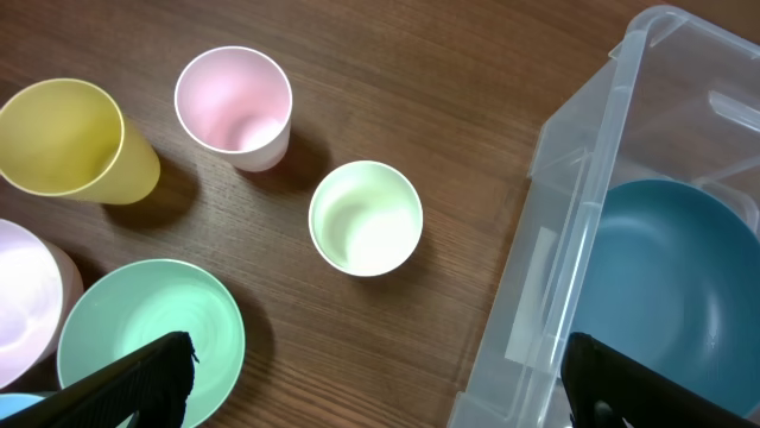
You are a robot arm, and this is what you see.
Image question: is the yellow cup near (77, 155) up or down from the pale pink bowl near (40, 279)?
up
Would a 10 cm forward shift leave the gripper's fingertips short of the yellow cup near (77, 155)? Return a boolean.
true
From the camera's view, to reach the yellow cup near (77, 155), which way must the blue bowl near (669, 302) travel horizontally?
left
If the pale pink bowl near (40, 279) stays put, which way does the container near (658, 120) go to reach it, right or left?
left
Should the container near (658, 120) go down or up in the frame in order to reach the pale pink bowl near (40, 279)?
down
